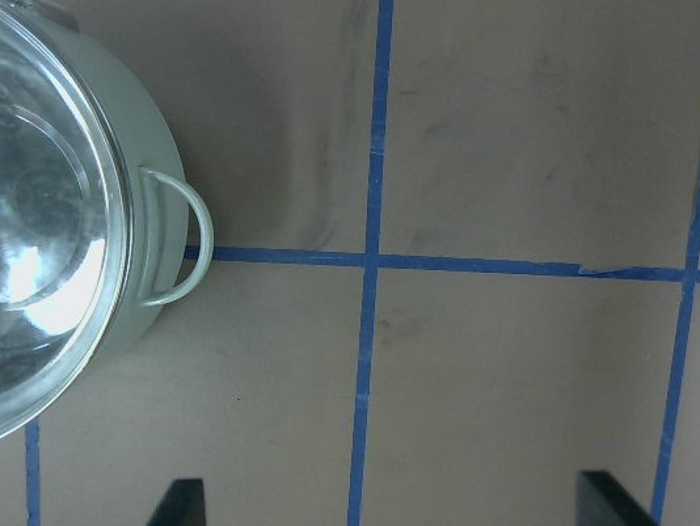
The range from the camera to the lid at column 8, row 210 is 38.1 cm.
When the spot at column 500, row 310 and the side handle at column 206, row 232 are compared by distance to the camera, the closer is the side handle at column 206, row 232.
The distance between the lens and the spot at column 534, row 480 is 46.7 cm.
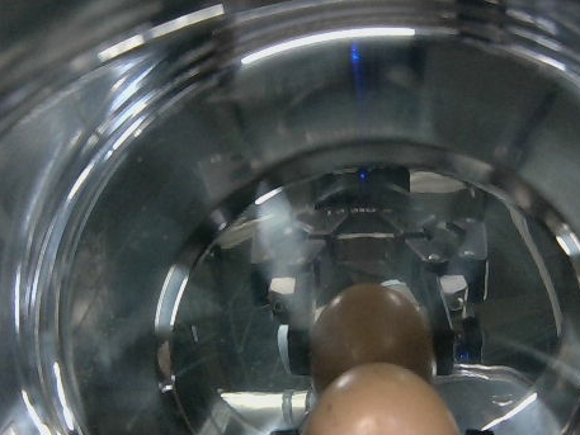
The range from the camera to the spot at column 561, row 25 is 14.2 cm.
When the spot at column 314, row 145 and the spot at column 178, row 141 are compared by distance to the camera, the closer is the spot at column 178, row 141.
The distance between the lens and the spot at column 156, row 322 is 18.2 cm.
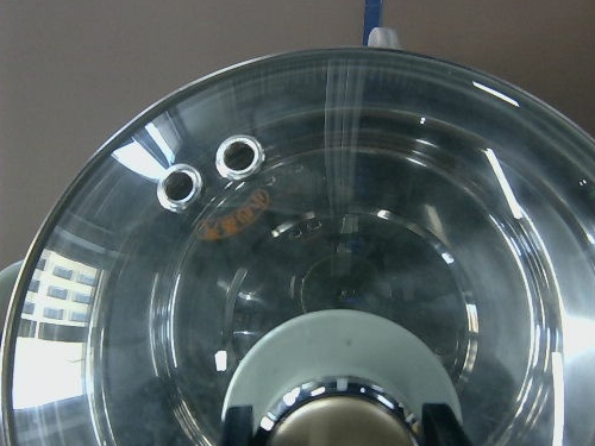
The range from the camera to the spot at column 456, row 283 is 22.8 cm.
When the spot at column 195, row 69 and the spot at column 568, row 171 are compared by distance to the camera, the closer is the spot at column 568, row 171.
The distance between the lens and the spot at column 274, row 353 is 15.7 cm.
